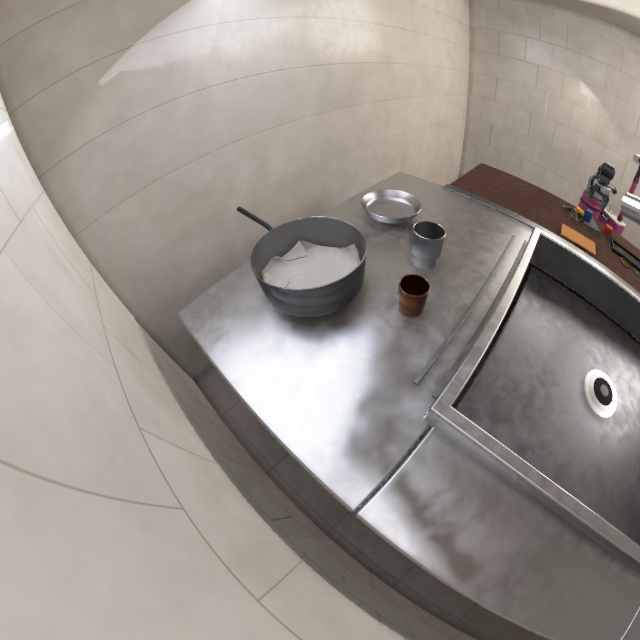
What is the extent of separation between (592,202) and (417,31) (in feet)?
6.458

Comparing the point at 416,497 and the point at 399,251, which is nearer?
the point at 416,497

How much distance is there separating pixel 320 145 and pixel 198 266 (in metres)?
0.985

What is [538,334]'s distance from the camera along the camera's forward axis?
0.776 meters

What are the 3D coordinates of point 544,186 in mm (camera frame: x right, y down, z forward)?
(2634, -1566, 2235)

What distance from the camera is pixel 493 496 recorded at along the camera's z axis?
44.8 centimetres

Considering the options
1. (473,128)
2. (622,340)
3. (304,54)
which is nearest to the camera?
(622,340)

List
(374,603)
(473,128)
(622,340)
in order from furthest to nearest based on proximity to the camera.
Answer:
(473,128) → (622,340) → (374,603)

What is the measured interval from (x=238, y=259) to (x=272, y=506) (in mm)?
1232

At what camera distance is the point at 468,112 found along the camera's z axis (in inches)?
92.14

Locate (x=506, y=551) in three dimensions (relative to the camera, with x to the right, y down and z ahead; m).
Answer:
(0.410, 0.509, 0.357)

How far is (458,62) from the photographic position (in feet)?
5.676

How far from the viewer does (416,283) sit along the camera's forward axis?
773 mm

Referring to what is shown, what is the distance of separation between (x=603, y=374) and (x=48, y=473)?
4.371 ft

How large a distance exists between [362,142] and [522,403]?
5.867ft

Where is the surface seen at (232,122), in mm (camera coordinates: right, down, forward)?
(-396, -895, 993)

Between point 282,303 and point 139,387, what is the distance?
0.452 meters

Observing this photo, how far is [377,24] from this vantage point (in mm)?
1028

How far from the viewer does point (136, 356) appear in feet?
2.003

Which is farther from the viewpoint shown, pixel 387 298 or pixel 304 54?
pixel 304 54

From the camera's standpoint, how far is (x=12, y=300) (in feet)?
0.579

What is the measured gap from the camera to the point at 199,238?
123.2cm

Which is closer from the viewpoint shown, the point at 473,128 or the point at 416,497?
the point at 416,497
